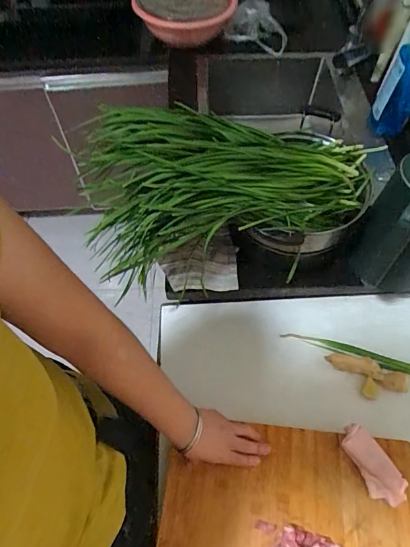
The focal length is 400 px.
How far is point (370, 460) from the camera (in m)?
0.573
